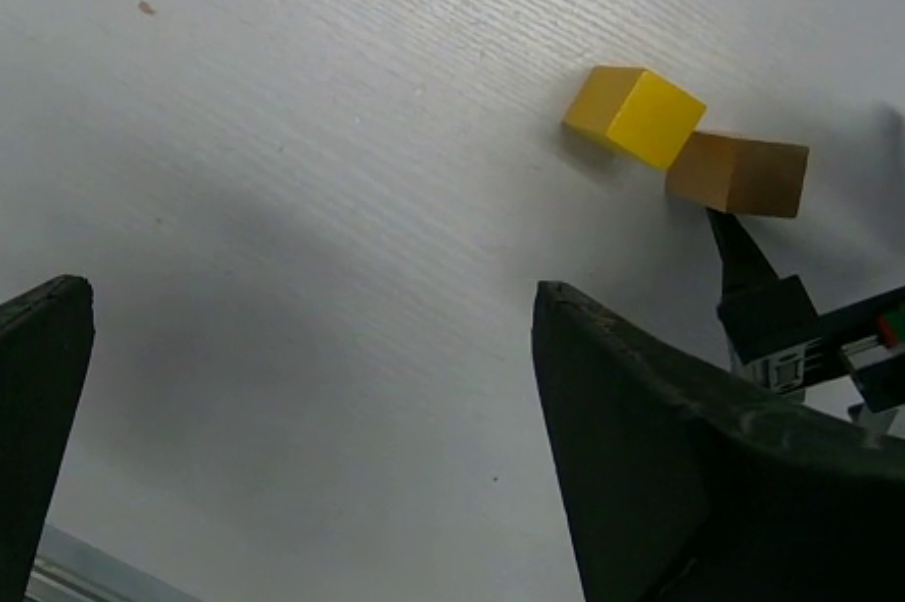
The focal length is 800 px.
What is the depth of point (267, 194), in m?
0.31
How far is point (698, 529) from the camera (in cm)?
7.9
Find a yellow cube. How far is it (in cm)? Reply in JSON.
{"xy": [633, 112], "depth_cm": 25.1}
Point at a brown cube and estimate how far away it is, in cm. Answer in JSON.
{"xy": [739, 173], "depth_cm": 25.4}
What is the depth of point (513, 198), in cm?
30.7
